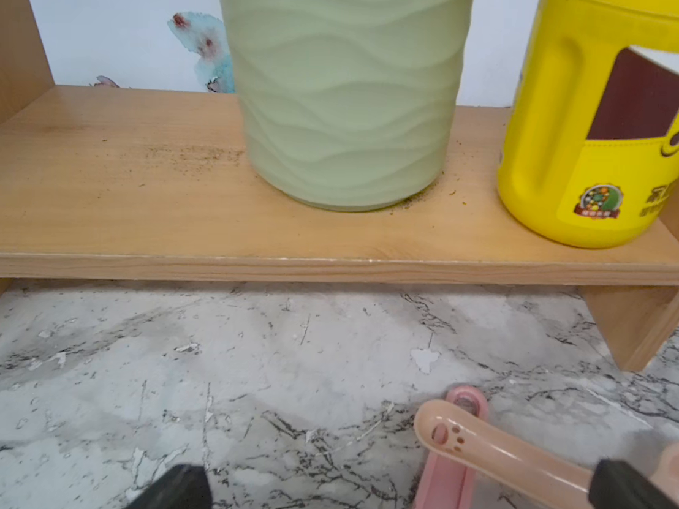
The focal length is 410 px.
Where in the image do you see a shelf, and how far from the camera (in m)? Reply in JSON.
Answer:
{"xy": [178, 266], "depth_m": 0.176}

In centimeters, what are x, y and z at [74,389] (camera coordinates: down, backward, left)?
(6.1, -21.4, 12.5)

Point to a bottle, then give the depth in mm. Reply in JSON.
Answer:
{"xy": [625, 113], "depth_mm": 131}

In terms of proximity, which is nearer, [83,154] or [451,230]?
[451,230]

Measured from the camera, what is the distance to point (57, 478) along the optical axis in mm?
185

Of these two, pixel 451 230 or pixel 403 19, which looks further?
pixel 451 230

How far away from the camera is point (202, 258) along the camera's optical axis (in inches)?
6.87

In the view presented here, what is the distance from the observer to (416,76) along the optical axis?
151 mm

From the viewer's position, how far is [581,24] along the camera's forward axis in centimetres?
12.9

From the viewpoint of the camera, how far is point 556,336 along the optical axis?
0.763 ft

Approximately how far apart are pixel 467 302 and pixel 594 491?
17.0 cm

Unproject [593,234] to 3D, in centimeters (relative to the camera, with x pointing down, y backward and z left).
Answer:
(-0.8, -16.2, -10.7)

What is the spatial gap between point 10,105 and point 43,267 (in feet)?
0.408

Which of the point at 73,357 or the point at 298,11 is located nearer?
the point at 298,11

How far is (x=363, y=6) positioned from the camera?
133mm

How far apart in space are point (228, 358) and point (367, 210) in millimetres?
105

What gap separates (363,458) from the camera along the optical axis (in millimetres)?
186

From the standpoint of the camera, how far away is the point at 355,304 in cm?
25.2

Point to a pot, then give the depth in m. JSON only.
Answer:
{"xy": [345, 82], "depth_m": 0.149}

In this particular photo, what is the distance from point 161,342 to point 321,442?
0.102 meters
